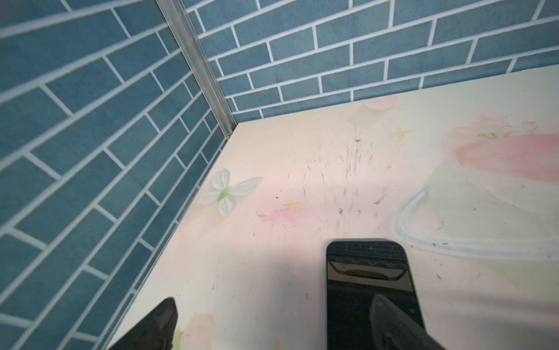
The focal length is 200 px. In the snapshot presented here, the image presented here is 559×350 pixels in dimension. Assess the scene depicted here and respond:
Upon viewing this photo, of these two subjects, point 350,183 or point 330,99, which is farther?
point 330,99

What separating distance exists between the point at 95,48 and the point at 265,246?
0.346m

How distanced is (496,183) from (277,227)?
0.243 metres

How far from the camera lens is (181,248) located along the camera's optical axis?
0.946 ft

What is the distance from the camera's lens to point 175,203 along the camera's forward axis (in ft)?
1.302

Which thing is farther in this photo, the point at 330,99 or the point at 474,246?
the point at 330,99

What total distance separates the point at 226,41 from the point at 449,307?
1.717 ft

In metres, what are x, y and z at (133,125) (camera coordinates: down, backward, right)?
(-0.101, -0.319, -0.225)

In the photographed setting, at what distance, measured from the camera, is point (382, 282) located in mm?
175

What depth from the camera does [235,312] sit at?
205mm

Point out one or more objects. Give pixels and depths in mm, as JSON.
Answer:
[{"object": "table", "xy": [302, 181], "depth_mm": 300}]

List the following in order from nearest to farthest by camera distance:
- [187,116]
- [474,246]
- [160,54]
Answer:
1. [474,246]
2. [160,54]
3. [187,116]

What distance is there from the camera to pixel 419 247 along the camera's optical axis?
191mm

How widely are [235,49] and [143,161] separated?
0.291m

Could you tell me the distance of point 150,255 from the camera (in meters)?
0.346

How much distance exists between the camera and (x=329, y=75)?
0.415 m

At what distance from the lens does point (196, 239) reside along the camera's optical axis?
291mm

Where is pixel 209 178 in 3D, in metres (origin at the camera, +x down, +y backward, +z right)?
(-0.023, -0.384, -0.122)
